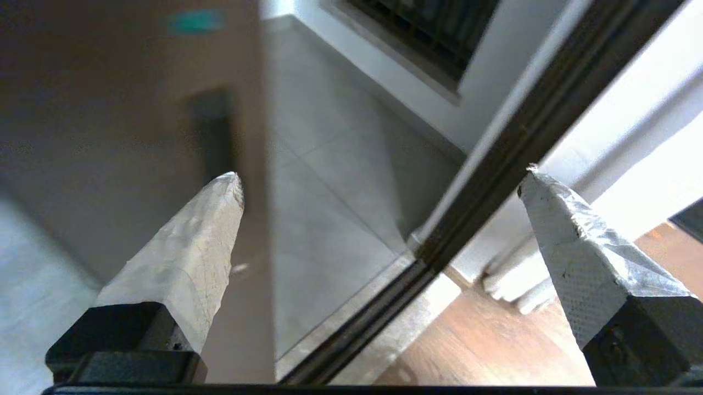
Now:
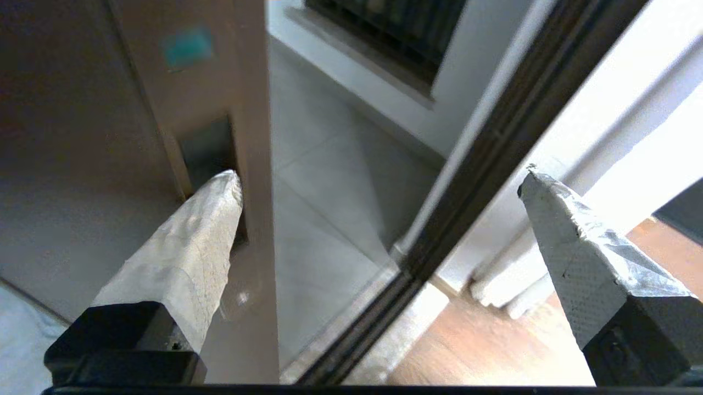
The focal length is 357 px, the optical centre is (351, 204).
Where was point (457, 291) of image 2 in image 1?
[470, 282]
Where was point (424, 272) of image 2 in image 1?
[439, 263]
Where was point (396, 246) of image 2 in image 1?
[413, 235]
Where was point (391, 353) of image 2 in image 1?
[402, 335]
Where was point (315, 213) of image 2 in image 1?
[336, 199]
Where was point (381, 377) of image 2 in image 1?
[391, 358]
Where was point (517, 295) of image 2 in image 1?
[528, 291]
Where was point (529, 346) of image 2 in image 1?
[536, 342]
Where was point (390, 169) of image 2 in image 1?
[412, 161]
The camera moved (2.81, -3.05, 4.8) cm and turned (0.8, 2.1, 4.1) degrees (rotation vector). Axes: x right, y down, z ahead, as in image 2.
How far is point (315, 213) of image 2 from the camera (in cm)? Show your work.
In image 1: (336, 199)
Lens distortion: small
Without the rotation = (336, 199) rotated by (-0.8, -2.1, -4.1) degrees = (323, 206)
Shift in x = 323 - 315 = 8 px, too small to triangulate
Depth ~ 138.9 cm
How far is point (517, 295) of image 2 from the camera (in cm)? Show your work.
In image 1: (528, 291)
Lens distortion: small
Without the rotation = (528, 291) rotated by (-0.8, -2.1, -4.1) degrees = (518, 282)
Shift in y = 282 - 295 = -13 px
Pixels from centre = 282 - 204 = 78 px
Depth = (focal length * move down - pixels from centre * move ahead) / shift = (357 * (-3.05) - 78 * 4.8) / (-13) = (-1088.85 - 374.4) / (-13) = -1463.25 / (-13) = 112.6 cm
